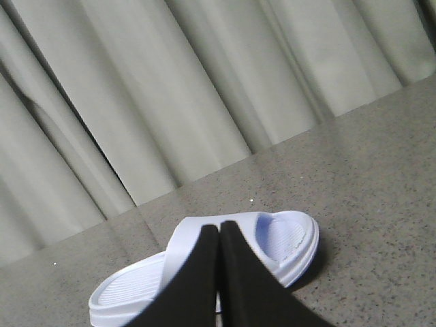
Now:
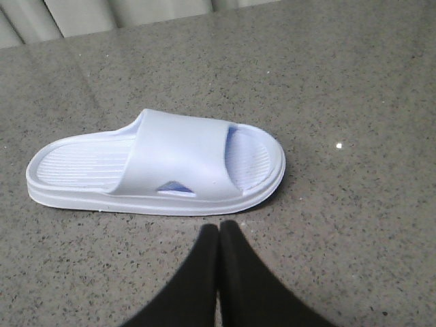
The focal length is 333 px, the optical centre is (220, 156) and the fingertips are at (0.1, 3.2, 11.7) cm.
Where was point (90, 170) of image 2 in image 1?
[143, 289]
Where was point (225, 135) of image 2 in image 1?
[256, 218]
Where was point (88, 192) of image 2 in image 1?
[137, 302]
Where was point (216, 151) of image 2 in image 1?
[247, 230]
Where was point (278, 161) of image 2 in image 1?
[309, 227]
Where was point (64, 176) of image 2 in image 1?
[120, 298]
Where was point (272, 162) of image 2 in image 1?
[304, 230]
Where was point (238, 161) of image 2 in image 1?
[276, 245]
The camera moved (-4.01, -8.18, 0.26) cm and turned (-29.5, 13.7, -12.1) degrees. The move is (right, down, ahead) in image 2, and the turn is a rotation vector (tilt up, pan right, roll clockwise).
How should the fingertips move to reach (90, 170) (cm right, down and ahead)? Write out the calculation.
Match in image 1: (143, 289)
Lens distortion: small
With the camera's turn undone = (143, 289) rotated by (29.5, -13.7, 12.1) degrees = (49, 86)
Parallax in y = 86 - 170 = -84 px
Pixels from centre = 86 - 156 = -70 px
Depth = (focal length * move down - pixels from centre * move ahead) / parallax = (333 * (-8.18) - (-70) * 0.26) / (-84) = (-2723.94 - (-18.2)) / (-84) = -2705.74 / (-84) = 32.2 cm
Right of the camera = (x - centre x) * depth / focal length = (90 - 220) * 32.2 / 333 = -12.6 cm
Down from the camera = (y - centre y) * depth / focal length = (170 - 156) * 32.2 / 333 = 1.4 cm
Offset = (right, down, depth) - fingertips = (-12.6, 1.4, 32.2) - (0.1, 3.2, 11.7) = (-12.7, -1.8, 20.5) cm
Between the fingers? no
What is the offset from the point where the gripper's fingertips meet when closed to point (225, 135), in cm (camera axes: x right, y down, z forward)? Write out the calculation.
Match in image 1: (256, 218)
Lens distortion: small
With the camera's turn undone = (256, 218) rotated by (29.5, -13.7, 12.1) degrees = (179, 40)
Parallax in y = 40 - 135 = -95 px
Pixels from centre = 40 - 156 = -116 px
Depth = (focal length * move down - pixels from centre * move ahead) / parallax = (333 * (-8.18) - (-116) * 0.26) / (-95) = (-2723.94 - (-30.16)) / (-95) = -2693.78 / (-95) = 28.4 cm
Right of the camera = (x - centre x) * depth / focal length = (225 - 220) * 28.4 / 333 = 0.4 cm
Down from the camera = (y - centre y) * depth / focal length = (135 - 156) * 28.4 / 333 = -1.8 cm
Offset = (right, down, depth) - fingertips = (0.4, -1.8, 28.4) - (0.1, 3.2, 11.7) = (0.3, -5.0, 16.7) cm
Between the fingers? no
